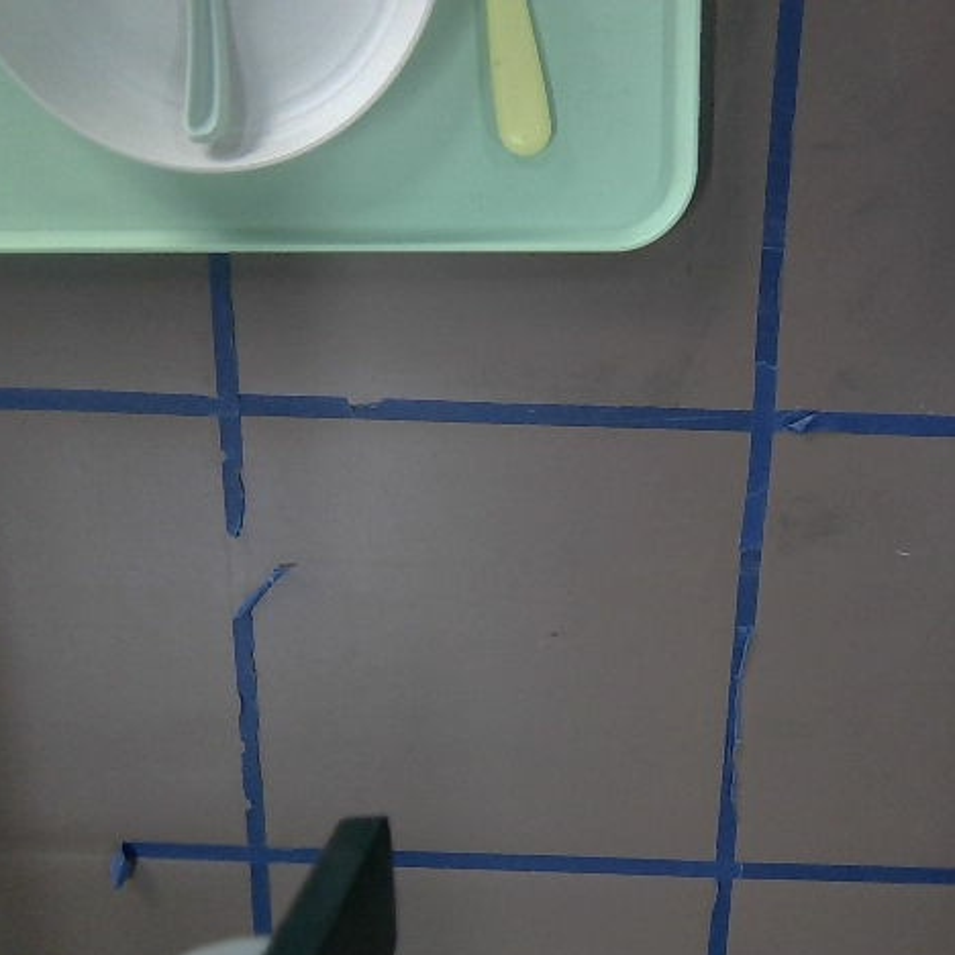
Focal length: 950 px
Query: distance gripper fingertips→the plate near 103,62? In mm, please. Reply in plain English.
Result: The distance from the fingertips to the plate near 103,62 is 384 mm.
